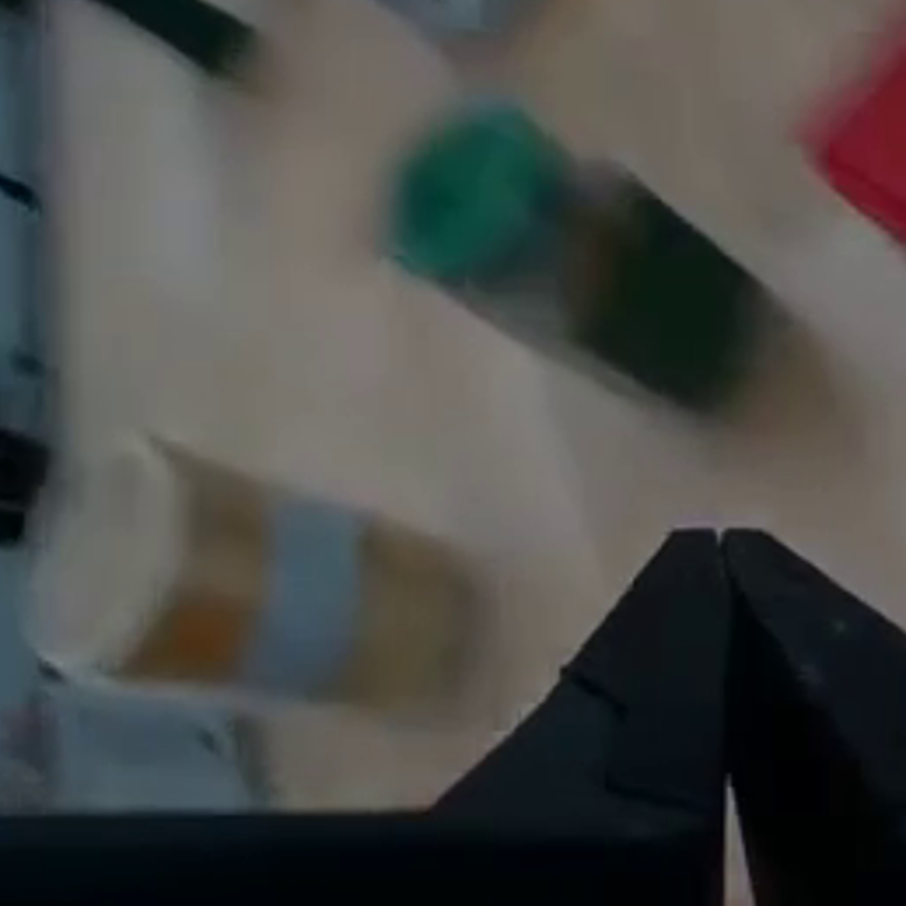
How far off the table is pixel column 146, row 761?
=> 1.8 inches
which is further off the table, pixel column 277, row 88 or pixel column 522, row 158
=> pixel column 522, row 158
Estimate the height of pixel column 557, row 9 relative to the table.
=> 0.0 inches
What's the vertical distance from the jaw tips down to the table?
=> 6.6 inches
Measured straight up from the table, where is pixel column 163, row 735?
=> 1.4 inches
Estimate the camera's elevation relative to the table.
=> 10.3 inches
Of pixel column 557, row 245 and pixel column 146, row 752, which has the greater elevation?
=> pixel column 557, row 245
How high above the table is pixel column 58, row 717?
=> 2.8 inches
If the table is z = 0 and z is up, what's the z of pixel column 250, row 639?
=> 3.2 inches
